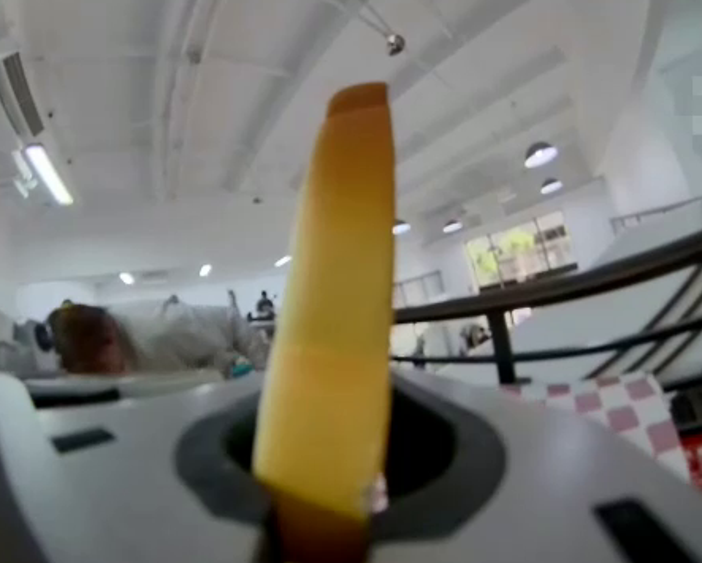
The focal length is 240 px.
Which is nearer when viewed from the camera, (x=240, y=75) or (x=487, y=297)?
(x=487, y=297)

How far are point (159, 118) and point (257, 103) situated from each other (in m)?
1.195

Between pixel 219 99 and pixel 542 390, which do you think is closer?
pixel 542 390

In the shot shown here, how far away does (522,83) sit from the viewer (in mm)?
2445

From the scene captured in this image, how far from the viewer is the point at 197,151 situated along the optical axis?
8.981 ft

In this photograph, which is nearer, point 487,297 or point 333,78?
point 487,297

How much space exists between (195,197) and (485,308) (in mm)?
4496

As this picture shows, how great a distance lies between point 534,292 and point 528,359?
227 millimetres

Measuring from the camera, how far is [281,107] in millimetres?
2382

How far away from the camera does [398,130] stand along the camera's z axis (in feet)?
11.681

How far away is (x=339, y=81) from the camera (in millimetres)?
2387

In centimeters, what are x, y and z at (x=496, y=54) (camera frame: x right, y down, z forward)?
(197.0, -287.6, 202.5)

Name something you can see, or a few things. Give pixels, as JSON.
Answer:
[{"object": "slice", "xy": [331, 325]}]

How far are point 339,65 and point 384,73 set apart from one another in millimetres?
647

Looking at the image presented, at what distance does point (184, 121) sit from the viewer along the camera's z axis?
6.375ft

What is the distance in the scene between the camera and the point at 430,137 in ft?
12.318

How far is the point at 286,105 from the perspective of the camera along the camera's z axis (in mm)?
2328

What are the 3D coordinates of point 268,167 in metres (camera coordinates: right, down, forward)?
(-1.431, -1.965, 3.697)
